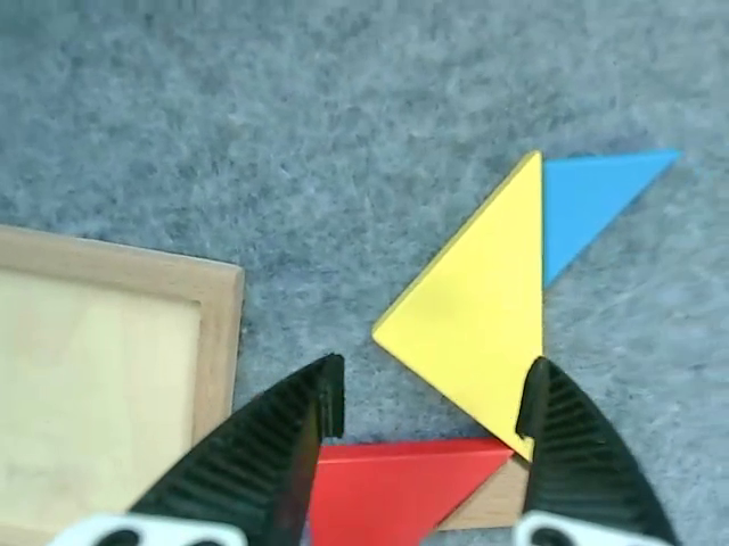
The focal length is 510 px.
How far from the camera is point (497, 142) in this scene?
0.468 feet

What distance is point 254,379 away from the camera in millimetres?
165

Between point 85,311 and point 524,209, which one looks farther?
point 85,311

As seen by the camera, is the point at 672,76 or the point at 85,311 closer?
the point at 672,76

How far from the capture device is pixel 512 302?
146 mm

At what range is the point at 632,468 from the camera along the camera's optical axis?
87mm

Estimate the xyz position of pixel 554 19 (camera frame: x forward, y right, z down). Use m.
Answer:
(0.134, 0.046, -0.066)

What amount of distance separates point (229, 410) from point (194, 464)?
0.083 metres

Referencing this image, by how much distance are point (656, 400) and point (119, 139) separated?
17.9 cm

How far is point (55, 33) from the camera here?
14.2 centimetres

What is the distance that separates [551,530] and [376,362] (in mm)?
92

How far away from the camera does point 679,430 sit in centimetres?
16.1

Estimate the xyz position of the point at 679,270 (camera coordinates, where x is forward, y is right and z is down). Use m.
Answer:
(0.148, 0.086, -0.001)

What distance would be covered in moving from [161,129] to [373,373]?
3.77 inches

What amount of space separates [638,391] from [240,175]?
137mm

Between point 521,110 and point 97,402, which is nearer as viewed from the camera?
point 521,110

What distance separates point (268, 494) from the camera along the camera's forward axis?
8.2 cm

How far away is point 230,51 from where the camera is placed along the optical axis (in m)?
0.140

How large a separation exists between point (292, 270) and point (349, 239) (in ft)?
0.065

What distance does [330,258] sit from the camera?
0.504 ft

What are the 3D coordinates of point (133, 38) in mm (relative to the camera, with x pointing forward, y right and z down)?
(141, -67, -64)
